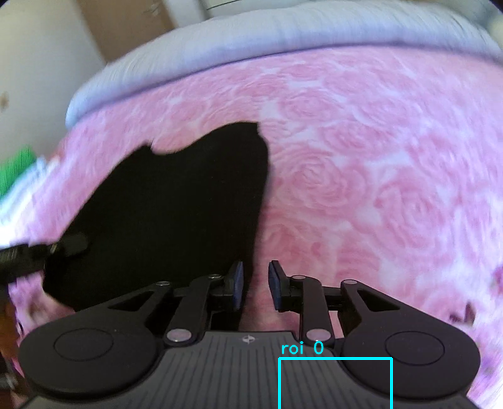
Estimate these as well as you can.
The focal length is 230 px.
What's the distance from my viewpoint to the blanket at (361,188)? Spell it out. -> twenty-five centimetres
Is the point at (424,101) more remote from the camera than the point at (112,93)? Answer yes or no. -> no
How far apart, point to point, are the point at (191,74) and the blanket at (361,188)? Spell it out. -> seventy-two centimetres
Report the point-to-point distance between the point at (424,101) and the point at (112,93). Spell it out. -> one hundred four centimetres
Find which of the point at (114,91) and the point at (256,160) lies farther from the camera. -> the point at (114,91)
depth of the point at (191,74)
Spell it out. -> seventy centimetres
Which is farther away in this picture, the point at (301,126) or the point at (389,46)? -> the point at (389,46)
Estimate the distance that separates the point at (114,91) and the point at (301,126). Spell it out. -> eighty-two centimetres
